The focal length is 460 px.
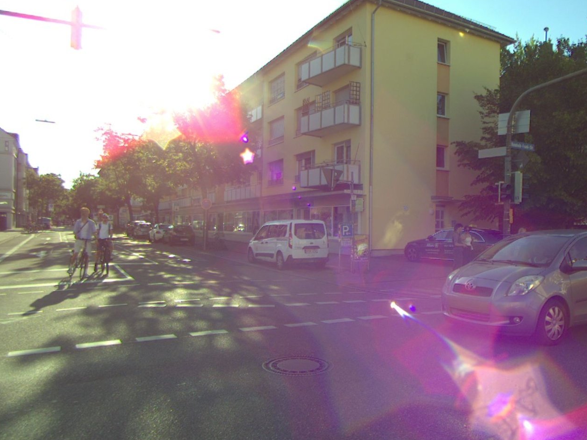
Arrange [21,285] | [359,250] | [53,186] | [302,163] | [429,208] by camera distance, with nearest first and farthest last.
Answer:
[21,285] < [359,250] < [429,208] < [302,163] < [53,186]

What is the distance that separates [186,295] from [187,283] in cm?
180

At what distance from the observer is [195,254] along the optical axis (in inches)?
799

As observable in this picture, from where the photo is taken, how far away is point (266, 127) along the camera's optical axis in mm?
32914

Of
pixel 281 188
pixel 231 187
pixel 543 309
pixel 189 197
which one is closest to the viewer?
pixel 543 309

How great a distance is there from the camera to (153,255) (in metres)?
19.1

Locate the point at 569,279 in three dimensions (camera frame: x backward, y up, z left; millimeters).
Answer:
(-6068, -783, -3774)

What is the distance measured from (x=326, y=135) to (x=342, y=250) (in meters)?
6.40

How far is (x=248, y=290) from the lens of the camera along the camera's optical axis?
10149 millimetres

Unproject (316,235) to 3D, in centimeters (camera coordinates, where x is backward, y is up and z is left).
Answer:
(-1684, -54, -86)

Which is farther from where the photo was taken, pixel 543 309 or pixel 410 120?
pixel 410 120

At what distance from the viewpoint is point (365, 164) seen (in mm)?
22062

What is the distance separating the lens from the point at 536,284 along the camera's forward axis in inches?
246

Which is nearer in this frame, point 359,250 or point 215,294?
point 215,294

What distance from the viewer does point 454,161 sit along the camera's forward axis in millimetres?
23694

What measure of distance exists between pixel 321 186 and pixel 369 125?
4860 mm

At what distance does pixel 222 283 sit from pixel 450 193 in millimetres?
17215

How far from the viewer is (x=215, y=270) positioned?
14.2m

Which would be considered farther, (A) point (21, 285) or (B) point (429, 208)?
(B) point (429, 208)

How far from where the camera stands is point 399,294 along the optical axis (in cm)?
1017

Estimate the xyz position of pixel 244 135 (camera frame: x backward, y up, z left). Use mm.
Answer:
(-26454, 4606, 2726)

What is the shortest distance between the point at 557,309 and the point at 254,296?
214 inches

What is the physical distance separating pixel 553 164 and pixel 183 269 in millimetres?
15848
